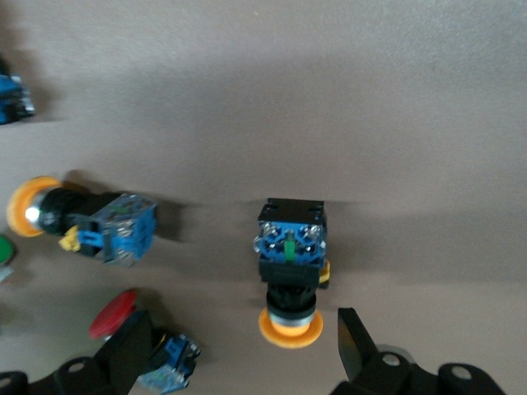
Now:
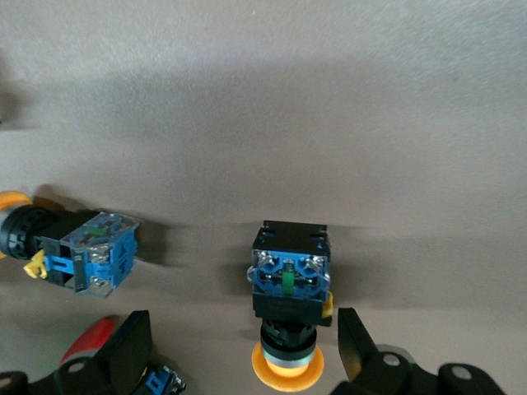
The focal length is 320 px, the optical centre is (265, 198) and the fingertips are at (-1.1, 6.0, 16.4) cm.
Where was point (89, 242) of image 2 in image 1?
[115, 218]
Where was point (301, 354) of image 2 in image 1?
[302, 314]
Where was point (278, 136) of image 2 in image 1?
[279, 122]
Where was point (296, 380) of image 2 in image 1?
[299, 338]
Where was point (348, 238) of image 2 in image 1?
[343, 212]
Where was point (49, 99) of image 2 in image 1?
[77, 93]
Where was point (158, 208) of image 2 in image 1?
[173, 189]
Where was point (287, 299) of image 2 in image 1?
[289, 265]
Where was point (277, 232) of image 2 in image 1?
[279, 207]
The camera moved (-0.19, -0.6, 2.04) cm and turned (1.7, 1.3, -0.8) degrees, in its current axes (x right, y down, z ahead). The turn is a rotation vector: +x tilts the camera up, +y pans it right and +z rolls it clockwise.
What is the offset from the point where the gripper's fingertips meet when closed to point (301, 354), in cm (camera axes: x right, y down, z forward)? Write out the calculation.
Same point in image 1: (302, 314)
Lens distortion: small
Corrected for the turn = (302, 314) rotated by (-1.7, -1.3, 0.8) degrees = (293, 325)
Parallax in y = 325 - 354 = -29 px
Pixels from centre = 325 - 198 = 127 px
Depth = (focal length × move down - pixels from centre × move ahead) / parallax = (320 × (-0.6) - 127 × 2.04) / (-29) = (-192 - 259.08) / (-29) = -451.08 / (-29) = 15.6 cm
Right of the camera = (x - centre x) × depth / focal length = (301 - 265) × 15.6 / 320 = 1.8 cm
Down from the camera = (y - centre y) × depth / focal length = (354 - 198) × 15.6 / 320 = 7.6 cm
Offset = (right, down, depth) - fingertips = (1.8, 7.6, 15.6) - (-1.1, 6.0, 16.4) = (2.9, 1.6, -0.8) cm
Would closing now pinch that exact spot? maybe
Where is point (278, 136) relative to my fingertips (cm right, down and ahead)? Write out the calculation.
Same point in image 1: (279, 122)
Lens distortion: small
Corrected for the turn = (279, 122) rotated by (-1.7, -1.3, 0.8) degrees = (273, 132)
Parallax in x = 273 - 278 = -5 px, too small to triangulate
Depth by eye ≈ 14.5 cm
Right of the camera = (x - centre x) × depth / focal length = (278 - 265) × 14.5 / 320 = 0.6 cm
Down from the camera = (y - centre y) × depth / focal length = (136 - 198) × 14.5 / 320 = -2.8 cm
Offset = (right, down, depth) - fingertips = (0.6, -2.8, 14.5) - (-1.1, 6.0, 16.4) = (1.7, -8.8, -1.9) cm
Would closing now pinch that exact spot? no
